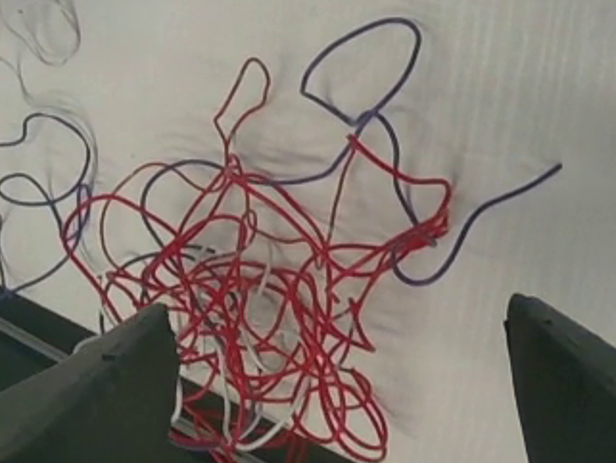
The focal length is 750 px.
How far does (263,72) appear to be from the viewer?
0.963ft

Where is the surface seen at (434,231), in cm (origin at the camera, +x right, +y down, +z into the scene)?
(4.4, 0.0, 25.5)

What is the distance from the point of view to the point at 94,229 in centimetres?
38.3

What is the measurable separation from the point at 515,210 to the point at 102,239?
22.1 centimetres

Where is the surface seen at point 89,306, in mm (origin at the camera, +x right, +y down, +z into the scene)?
(-114, 39, 398)

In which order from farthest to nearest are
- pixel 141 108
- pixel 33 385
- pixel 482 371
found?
pixel 141 108 > pixel 482 371 > pixel 33 385

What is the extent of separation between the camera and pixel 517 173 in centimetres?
23.4

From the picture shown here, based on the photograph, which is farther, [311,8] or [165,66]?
[165,66]

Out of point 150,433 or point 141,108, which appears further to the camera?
point 141,108

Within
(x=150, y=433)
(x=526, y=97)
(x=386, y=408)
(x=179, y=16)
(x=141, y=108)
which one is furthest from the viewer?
(x=141, y=108)

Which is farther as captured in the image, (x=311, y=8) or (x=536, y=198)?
(x=311, y=8)

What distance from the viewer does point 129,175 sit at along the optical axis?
1.175 feet

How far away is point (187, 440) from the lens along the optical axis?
1.171 feet

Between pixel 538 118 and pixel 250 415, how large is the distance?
0.182 meters

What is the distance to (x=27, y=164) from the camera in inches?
16.17

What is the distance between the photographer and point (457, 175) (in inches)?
9.77

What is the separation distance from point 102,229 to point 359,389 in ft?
0.535

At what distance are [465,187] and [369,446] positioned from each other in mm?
111

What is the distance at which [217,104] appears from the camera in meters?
0.313

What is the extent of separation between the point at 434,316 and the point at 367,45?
0.322 feet

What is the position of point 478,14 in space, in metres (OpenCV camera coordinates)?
(0.054, -0.069, 0.233)

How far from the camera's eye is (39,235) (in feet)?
1.366

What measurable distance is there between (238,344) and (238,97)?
106 millimetres
